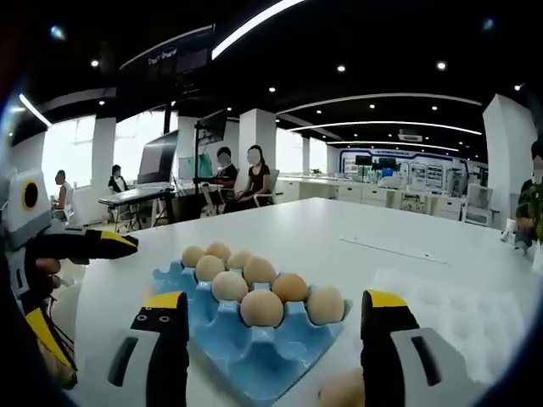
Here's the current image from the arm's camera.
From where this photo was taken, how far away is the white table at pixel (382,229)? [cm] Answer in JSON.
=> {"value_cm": 52.1}
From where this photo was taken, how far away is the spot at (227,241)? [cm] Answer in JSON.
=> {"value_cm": 44.3}
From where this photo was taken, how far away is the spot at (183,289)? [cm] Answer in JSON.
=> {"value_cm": 19.5}
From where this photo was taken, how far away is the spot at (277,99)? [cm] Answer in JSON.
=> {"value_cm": 388.4}
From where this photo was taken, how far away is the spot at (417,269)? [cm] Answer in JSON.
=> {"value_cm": 26.2}
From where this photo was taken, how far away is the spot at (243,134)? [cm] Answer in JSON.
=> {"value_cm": 461.0}
